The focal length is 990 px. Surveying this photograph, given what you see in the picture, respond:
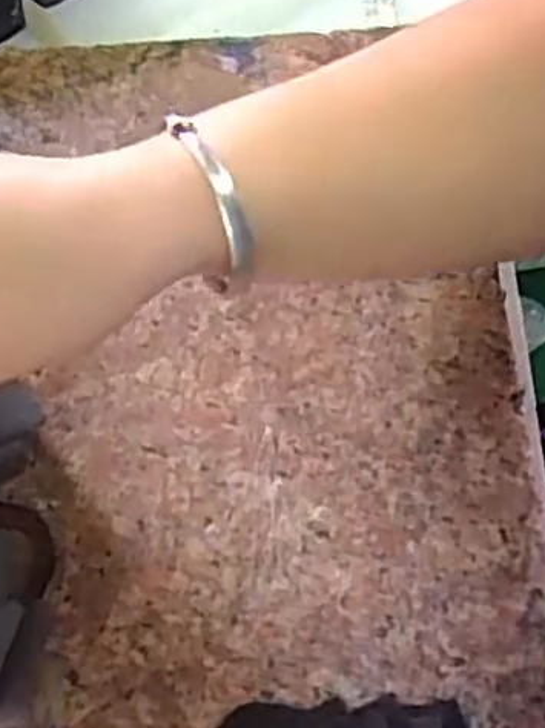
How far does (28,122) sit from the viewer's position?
0.452 meters

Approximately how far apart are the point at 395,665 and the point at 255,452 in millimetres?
90

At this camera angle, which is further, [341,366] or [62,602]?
[341,366]

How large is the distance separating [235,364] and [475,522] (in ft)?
0.355

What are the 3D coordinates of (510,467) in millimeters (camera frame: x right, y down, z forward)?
(87, 38, 370)

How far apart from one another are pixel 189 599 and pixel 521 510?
4.83 inches

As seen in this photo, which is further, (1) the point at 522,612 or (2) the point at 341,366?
(2) the point at 341,366

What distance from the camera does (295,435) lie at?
0.377 metres

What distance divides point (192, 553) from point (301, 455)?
5.5 centimetres

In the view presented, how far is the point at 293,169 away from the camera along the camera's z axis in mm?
302

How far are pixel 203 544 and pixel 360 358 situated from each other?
96 mm

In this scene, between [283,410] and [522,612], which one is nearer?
[522,612]

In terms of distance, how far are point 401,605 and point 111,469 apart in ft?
0.381

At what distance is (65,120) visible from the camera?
1.481 ft

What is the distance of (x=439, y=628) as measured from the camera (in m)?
0.343

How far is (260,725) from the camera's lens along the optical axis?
32.3cm

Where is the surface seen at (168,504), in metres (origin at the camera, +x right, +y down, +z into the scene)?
(-0.039, 0.052, 0.366)

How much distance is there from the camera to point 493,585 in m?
0.350

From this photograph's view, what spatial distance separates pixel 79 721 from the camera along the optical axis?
1.088 feet

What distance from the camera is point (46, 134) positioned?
449mm

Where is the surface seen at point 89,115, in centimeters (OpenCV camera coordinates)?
(-8.5, -11.6, 45.2)
